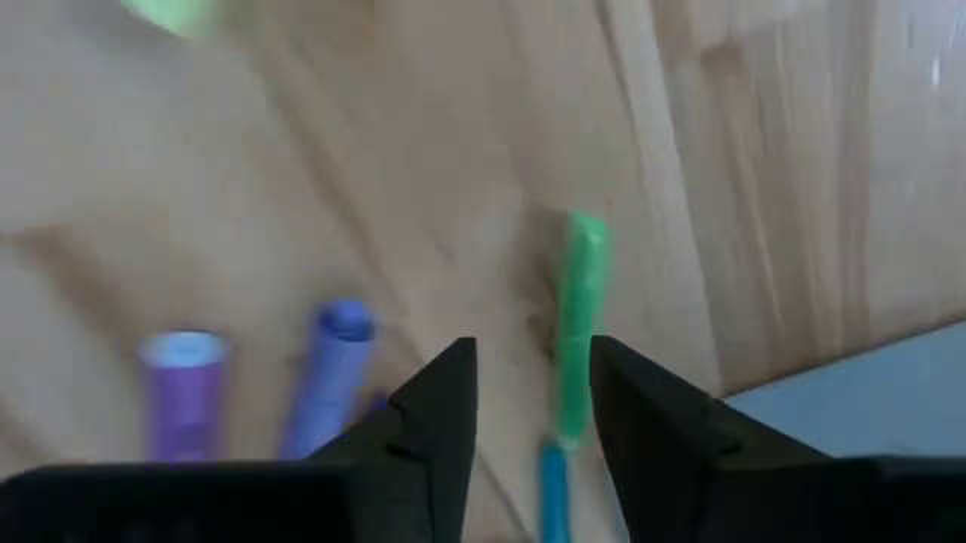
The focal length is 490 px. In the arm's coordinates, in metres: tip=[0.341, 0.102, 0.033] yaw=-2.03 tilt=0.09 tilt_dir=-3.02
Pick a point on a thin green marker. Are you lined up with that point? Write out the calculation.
Thin green marker: at (577, 325)
Spot straight below the gripper: (521, 276)
Gap right in the image ~ 0.018 m
Gap up in the image ~ -0.016 m
Image right, in the arm's axes = (cos(yaw), sin(yaw)) = (cos(-2.03), sin(-2.03)) = (-0.443, -0.896)
Image up, in the arm's axes = (-sin(yaw), cos(yaw)) = (0.896, -0.443)
Move = gap right * image right + gap up * image up = 0.018 * (-0.443, -0.896) + (-0.016) * (0.896, -0.443) = (-0.022, -0.009) m
Target = tip + move = (0.341, 0.102) + (-0.022, -0.009) = (0.319, 0.093) m
Length of the move = sqrt((-0.022)**2 + (-0.009)**2) = 0.024 m
Lined up (within 0.02 m)? 0.024 >= 0.02, so no
